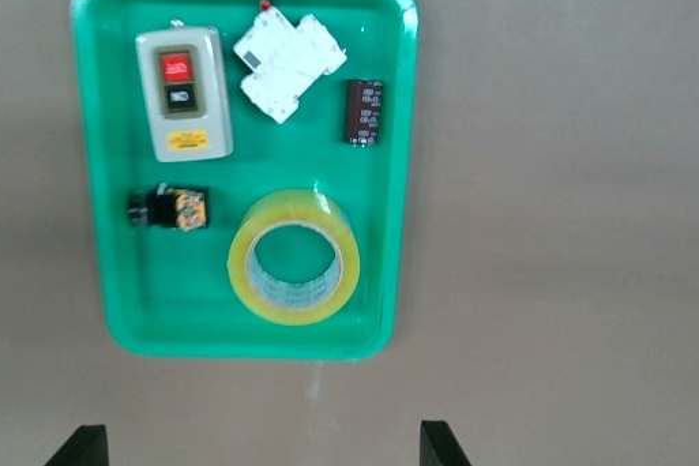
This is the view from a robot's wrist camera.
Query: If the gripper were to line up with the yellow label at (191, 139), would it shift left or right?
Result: Left, no doubt.
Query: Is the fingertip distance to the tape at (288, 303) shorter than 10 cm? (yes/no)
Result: No.
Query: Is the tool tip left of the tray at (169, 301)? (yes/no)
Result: No.
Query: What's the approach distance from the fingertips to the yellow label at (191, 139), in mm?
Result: About 253 mm, forward only.
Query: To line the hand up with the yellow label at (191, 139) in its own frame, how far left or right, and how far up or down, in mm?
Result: Go 74 mm left and 113 mm up.
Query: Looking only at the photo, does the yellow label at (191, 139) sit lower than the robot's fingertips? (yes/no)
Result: No.
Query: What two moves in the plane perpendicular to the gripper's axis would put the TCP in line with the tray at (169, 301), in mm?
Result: Go 116 mm left and 34 mm down.
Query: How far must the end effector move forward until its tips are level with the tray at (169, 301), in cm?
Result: Close to 34.4 cm.
